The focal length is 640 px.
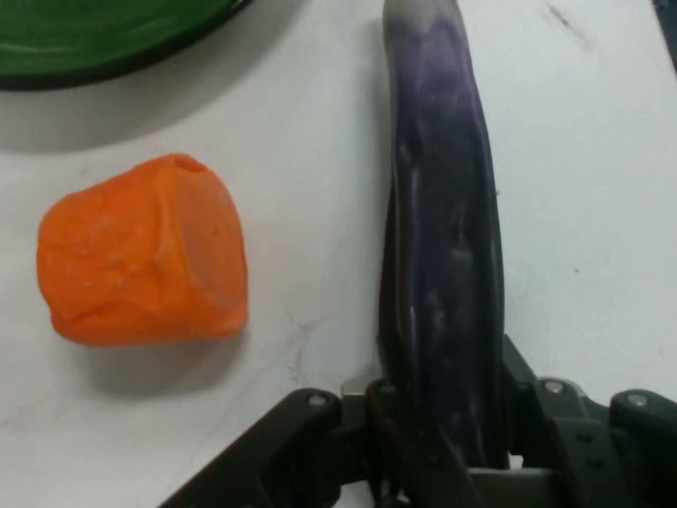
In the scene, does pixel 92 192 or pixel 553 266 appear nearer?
pixel 92 192

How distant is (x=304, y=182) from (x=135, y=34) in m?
0.078

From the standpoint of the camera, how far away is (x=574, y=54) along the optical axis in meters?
0.228

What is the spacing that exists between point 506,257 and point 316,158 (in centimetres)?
7.5

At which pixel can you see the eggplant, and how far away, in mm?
[444,243], 162 mm

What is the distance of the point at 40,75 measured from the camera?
21.5 centimetres

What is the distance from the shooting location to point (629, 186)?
0.222m

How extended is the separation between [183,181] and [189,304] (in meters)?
0.037

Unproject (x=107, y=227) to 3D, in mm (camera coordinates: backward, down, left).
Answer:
(-180, -7, 65)

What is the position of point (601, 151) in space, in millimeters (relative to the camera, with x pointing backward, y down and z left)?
(-224, -35, -91)

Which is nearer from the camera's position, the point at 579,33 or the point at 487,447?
the point at 487,447

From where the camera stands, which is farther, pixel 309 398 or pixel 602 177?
pixel 602 177

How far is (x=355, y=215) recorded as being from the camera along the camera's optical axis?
226mm

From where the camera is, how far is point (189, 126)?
9.18 inches

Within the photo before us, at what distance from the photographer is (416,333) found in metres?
0.157

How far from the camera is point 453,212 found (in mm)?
164

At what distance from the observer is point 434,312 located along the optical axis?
158mm

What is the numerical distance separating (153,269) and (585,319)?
14.2 cm
